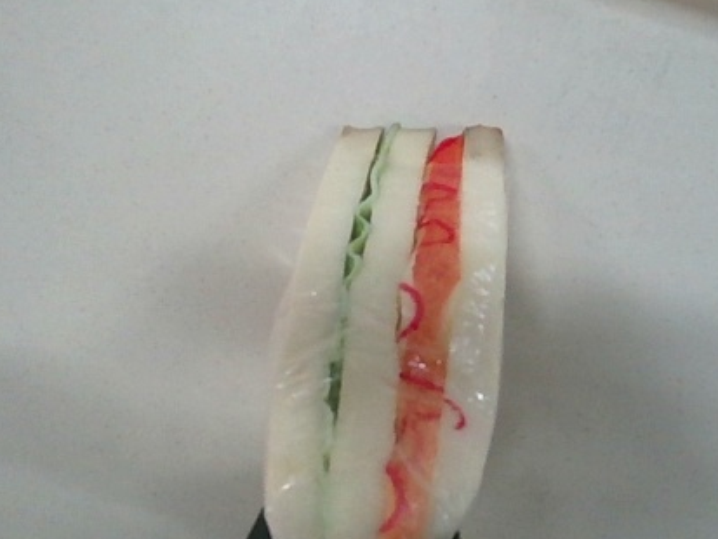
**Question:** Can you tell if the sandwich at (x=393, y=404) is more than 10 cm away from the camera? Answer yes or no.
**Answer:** Yes

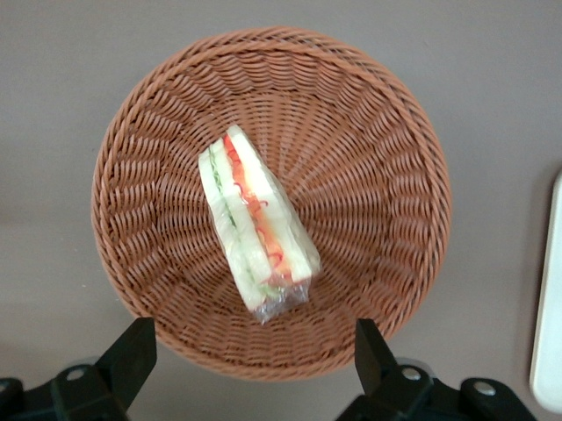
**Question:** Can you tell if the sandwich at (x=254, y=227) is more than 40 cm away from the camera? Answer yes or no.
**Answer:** No

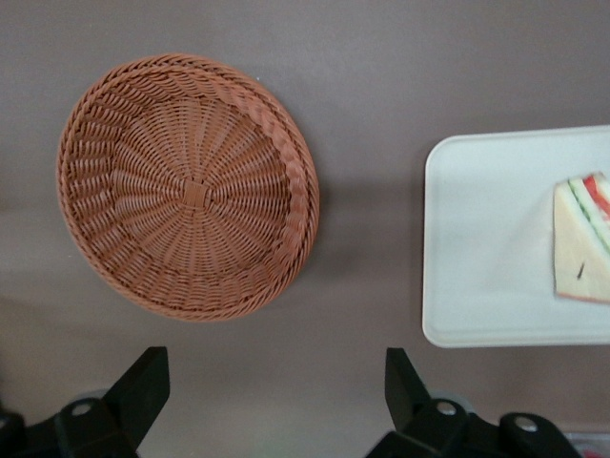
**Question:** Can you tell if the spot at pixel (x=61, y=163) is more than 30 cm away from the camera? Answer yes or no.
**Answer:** Yes

